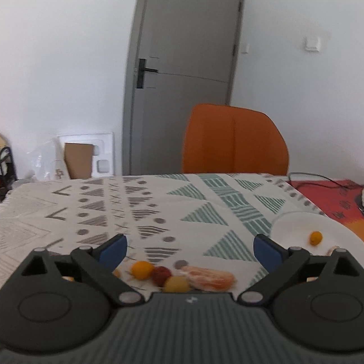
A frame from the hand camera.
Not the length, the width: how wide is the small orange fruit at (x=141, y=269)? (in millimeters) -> 26 millimeters, roughly.
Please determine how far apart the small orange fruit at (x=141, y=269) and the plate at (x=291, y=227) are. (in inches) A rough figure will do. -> They're about 10 inches apart.
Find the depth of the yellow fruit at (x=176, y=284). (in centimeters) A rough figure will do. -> The depth is 21 centimeters.
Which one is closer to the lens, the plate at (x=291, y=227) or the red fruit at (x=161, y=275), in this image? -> The red fruit is nearer.
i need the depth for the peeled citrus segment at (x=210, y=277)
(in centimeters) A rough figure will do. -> About 22 centimeters.
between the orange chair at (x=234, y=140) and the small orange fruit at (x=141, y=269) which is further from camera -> The orange chair is more distant.
